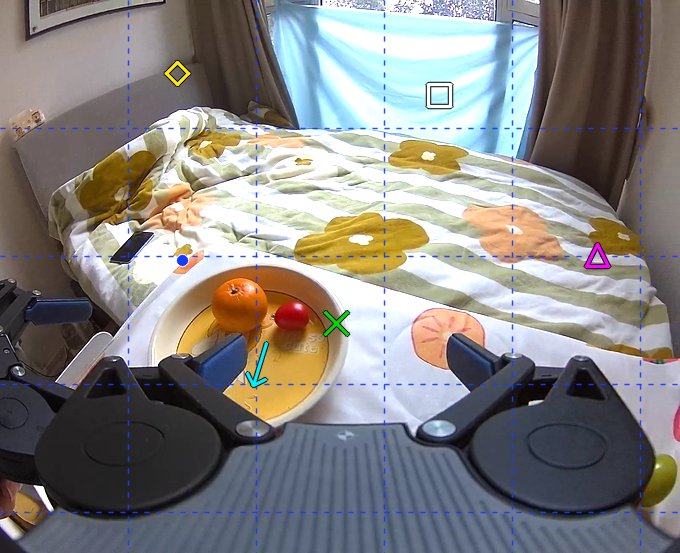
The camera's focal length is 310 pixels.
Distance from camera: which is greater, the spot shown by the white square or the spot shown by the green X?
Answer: The more distant is the spot shown by the white square.
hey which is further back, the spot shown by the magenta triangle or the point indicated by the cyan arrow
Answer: Probably the spot shown by the magenta triangle.
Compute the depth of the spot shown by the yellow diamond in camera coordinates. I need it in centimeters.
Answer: Estimated at 119 cm.
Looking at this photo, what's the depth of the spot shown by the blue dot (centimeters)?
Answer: 70 cm.
